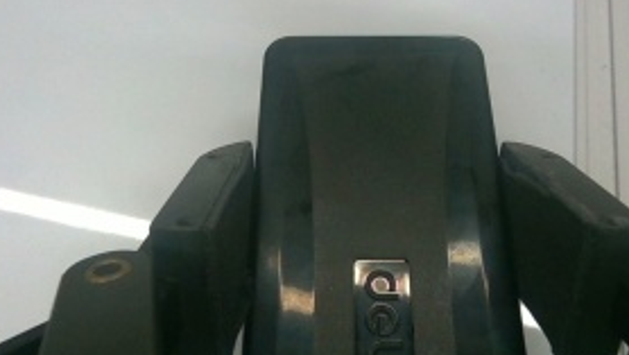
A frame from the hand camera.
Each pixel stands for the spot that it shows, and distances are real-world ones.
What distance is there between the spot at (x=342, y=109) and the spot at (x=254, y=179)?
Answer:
My estimate is 2.1 centimeters.
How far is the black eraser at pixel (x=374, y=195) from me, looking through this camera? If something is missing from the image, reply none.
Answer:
Close to 8.5 centimeters.
